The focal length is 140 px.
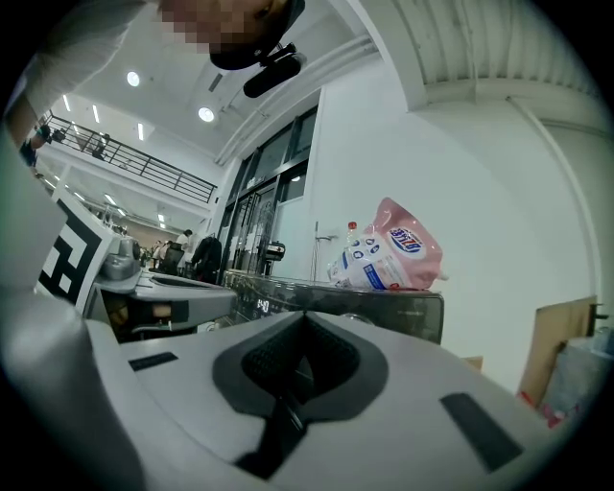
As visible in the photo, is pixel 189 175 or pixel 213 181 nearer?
pixel 189 175

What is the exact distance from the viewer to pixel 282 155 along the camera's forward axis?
2797 millimetres

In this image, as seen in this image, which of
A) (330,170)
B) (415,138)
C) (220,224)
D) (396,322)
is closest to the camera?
(396,322)

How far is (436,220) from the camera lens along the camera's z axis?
0.664 m

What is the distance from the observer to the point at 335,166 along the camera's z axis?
1249 mm

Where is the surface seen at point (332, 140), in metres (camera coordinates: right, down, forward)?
(0.273, -1.122, 1.373)

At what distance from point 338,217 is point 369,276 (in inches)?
35.37

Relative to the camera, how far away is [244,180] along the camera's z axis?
3571 millimetres

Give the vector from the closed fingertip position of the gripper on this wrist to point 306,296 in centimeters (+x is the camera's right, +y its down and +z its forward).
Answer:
(0.6, 2.7, 10.0)

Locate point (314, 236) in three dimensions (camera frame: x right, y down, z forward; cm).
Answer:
(5.6, -5.6, 118.0)

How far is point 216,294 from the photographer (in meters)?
0.124

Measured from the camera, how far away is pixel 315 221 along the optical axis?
1237 mm

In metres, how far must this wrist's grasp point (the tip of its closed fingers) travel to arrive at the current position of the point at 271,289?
0.159

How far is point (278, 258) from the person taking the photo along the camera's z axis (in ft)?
3.765

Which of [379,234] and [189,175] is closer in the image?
[379,234]

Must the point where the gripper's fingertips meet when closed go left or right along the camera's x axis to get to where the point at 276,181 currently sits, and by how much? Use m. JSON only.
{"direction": "left", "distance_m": 0.522}

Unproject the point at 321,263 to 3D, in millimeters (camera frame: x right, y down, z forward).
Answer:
(111, 154, 1094)

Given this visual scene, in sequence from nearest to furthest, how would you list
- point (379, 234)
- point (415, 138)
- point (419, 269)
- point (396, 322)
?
1. point (396, 322)
2. point (419, 269)
3. point (379, 234)
4. point (415, 138)

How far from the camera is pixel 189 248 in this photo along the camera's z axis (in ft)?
12.502

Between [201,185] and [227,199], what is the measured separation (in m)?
1.470

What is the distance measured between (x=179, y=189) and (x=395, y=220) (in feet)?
18.981

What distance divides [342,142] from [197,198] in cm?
490.2

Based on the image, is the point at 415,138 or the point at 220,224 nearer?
the point at 415,138

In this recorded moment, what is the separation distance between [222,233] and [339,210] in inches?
142.55

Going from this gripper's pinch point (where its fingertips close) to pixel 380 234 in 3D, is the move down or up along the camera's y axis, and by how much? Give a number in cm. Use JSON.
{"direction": "up", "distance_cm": 7.2}

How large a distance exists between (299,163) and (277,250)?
1.580 m

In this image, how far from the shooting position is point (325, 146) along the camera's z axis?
1.414 metres
